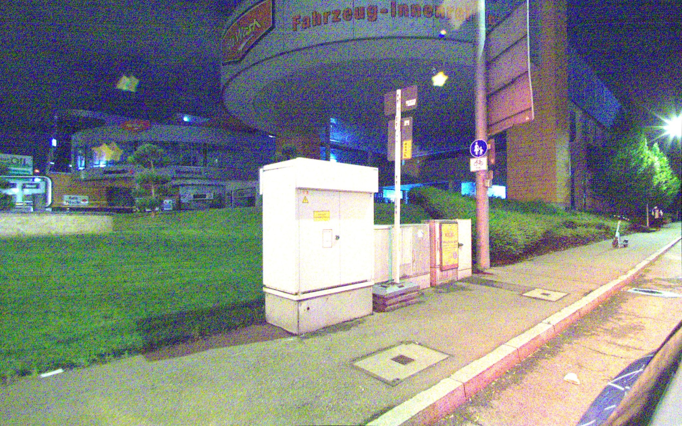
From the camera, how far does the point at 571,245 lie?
13305 millimetres

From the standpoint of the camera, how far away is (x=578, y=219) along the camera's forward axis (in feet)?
61.2

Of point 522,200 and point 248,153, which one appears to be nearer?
point 522,200

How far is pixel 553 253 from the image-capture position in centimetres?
1111

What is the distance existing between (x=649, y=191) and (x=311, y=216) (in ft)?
113

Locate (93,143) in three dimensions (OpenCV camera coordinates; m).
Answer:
(-34.97, -9.04, 50.82)

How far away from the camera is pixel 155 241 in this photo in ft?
22.1

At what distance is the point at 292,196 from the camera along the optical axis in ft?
12.9

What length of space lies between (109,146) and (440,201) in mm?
55496

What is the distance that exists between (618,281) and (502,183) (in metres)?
53.0

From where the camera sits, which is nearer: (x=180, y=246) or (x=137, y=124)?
(x=180, y=246)

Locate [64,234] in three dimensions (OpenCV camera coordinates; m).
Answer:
(-4.68, 0.43, 6.07)

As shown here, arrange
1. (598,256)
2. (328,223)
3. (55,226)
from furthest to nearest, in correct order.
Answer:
1. (598,256)
2. (55,226)
3. (328,223)

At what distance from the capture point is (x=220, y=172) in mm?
50074

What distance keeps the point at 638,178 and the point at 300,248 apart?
34.1 meters

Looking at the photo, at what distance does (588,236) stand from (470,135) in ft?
108

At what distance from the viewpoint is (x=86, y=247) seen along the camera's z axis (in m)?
5.72

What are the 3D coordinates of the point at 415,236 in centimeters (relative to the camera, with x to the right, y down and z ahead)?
(136, 45, 604)

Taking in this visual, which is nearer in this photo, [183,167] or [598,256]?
[598,256]

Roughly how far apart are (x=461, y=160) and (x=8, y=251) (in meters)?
44.5

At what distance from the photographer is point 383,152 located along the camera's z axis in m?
59.0

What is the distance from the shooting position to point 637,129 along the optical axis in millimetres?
28711

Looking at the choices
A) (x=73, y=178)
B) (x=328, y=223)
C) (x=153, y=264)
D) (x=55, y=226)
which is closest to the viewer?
(x=328, y=223)
